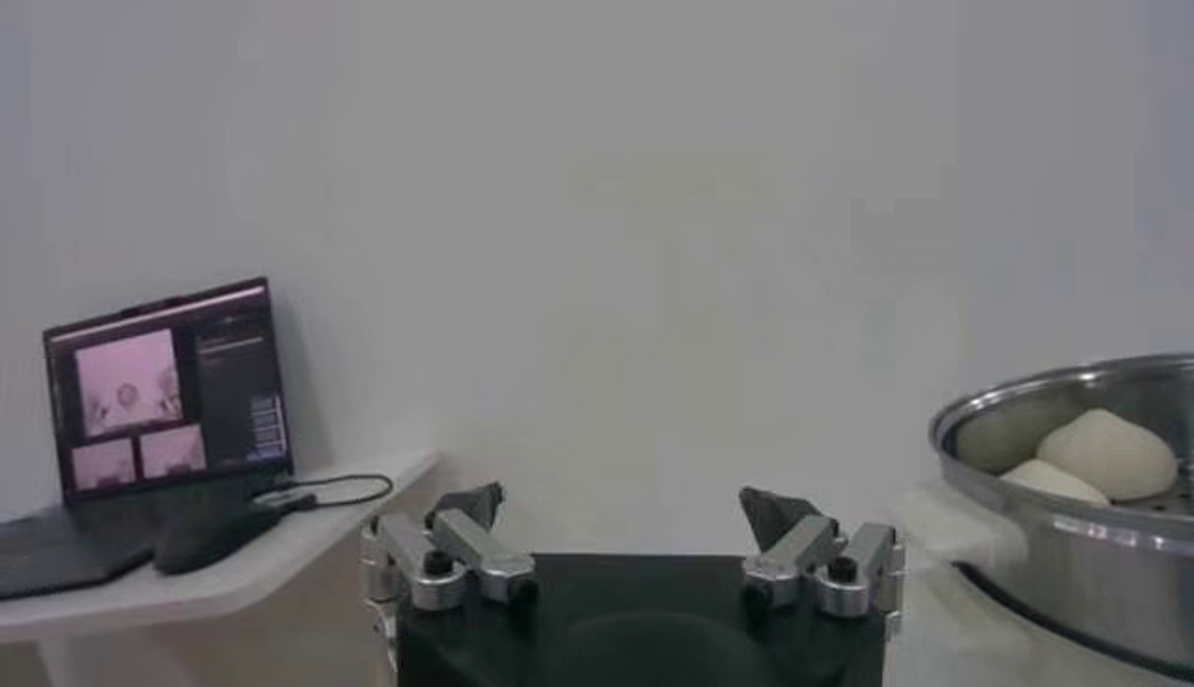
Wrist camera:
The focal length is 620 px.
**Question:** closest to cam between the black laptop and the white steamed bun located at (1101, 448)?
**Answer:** white steamed bun

